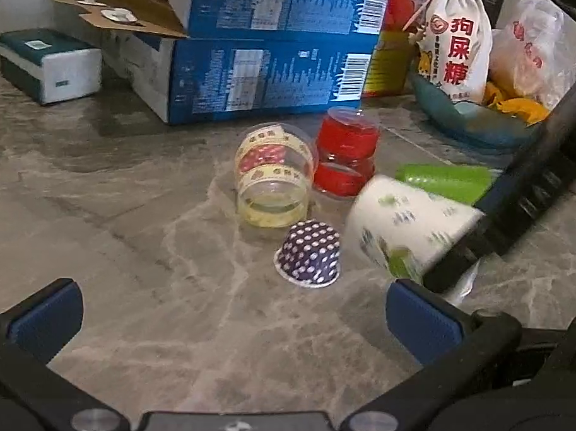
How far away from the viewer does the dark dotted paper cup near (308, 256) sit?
Roughly 32.8 cm.
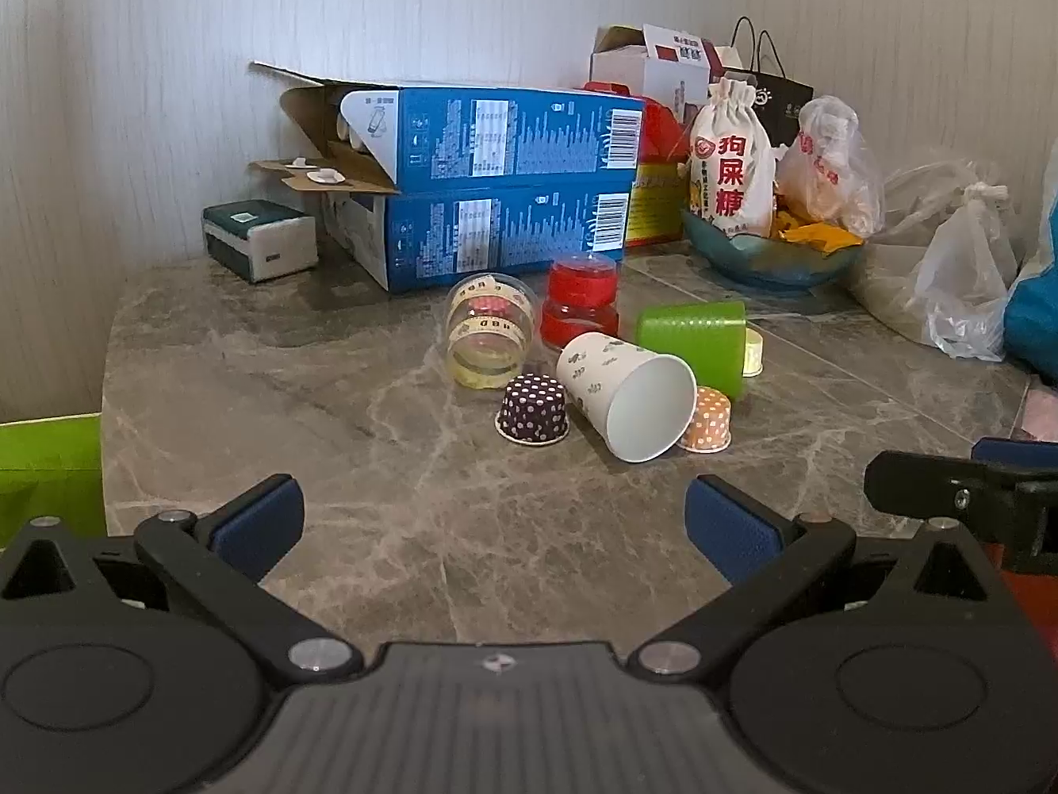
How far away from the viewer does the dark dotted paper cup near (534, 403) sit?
Roughly 37.0 cm.
